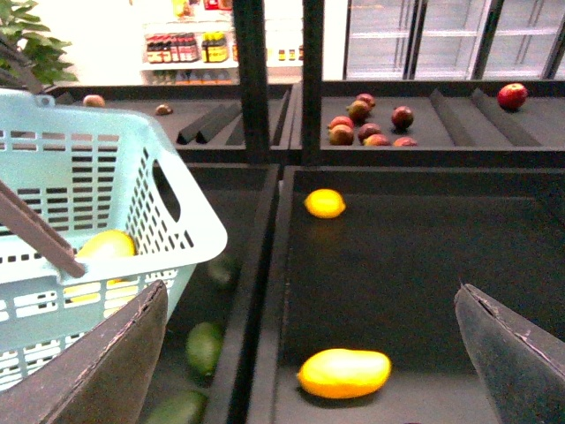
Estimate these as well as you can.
What is the length of the lemon @ (336, 373) at its widest or tallest, whichever is longer?
Options: 12 cm | 50 cm | 24 cm
-> 12 cm
Width across the lemon @ (336, 373), please.
Options: 3 cm | 6 cm
-> 6 cm
